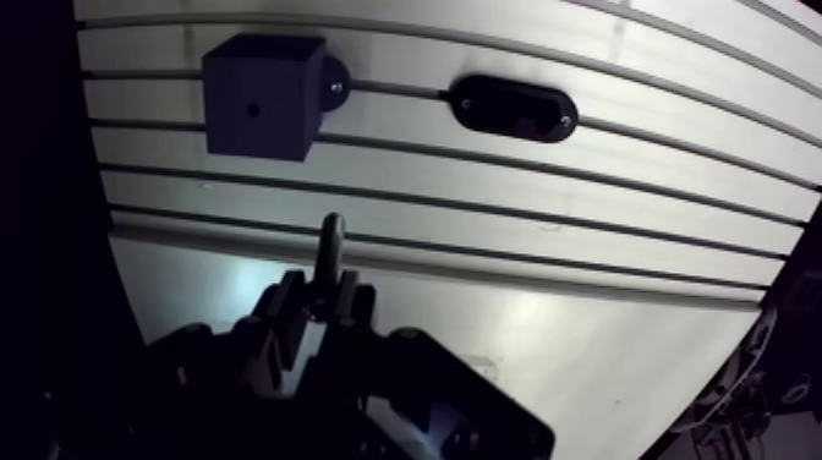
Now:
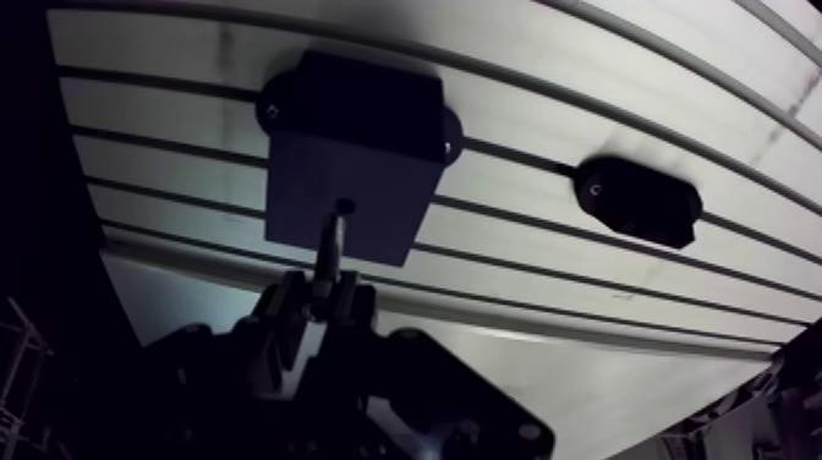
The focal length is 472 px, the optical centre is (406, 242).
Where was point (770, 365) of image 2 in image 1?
[759, 314]
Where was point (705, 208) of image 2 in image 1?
[582, 112]
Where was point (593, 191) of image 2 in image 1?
[465, 105]
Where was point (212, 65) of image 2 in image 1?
[180, 56]
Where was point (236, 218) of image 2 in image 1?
[208, 184]
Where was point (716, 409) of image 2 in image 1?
[722, 380]
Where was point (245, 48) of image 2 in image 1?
[201, 40]
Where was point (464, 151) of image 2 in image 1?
[352, 92]
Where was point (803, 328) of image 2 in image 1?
[780, 263]
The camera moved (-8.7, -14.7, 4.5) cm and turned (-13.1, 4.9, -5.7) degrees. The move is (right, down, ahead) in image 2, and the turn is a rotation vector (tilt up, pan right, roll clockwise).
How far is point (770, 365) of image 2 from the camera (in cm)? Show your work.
Match in image 1: (759, 314)
Lens distortion: too large to triangulate
Estimated depth ≈ 48.2 cm
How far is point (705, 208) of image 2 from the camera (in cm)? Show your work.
Match in image 1: (582, 112)
Lens distortion: too large to triangulate
Estimated depth ≈ 29.4 cm
